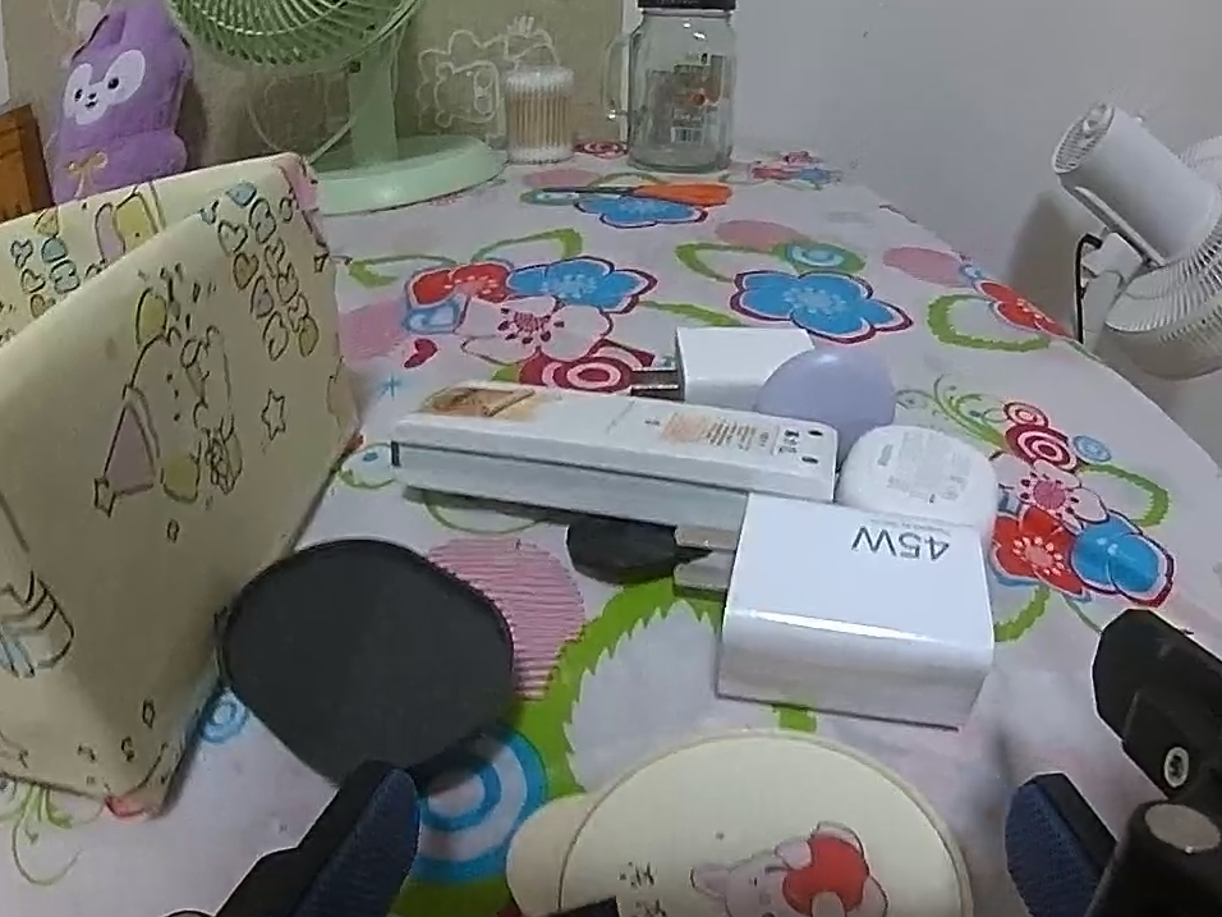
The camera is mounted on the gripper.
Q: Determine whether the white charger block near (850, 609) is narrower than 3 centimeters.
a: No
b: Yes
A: a
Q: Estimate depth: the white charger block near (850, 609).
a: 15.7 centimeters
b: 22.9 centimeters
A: a
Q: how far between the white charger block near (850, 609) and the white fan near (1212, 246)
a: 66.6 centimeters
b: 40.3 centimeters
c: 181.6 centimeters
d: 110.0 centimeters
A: a
